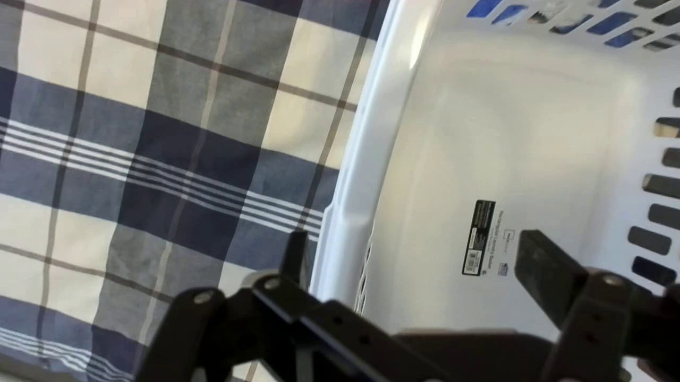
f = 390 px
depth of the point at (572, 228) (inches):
19
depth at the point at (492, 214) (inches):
19
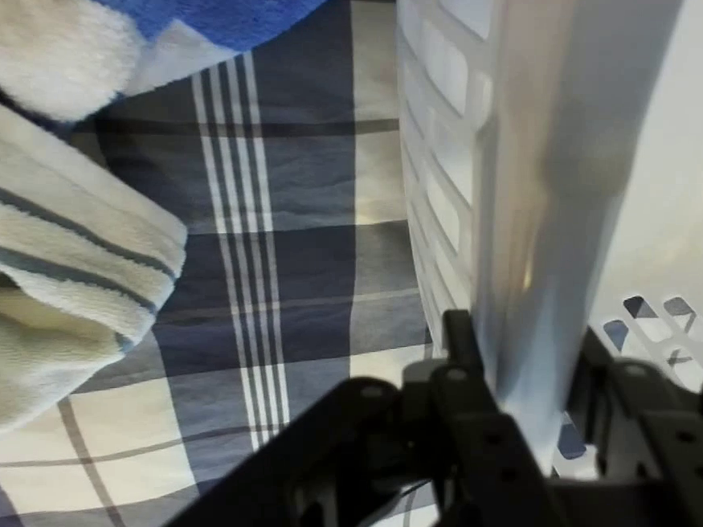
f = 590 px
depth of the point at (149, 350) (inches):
19
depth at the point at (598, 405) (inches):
5
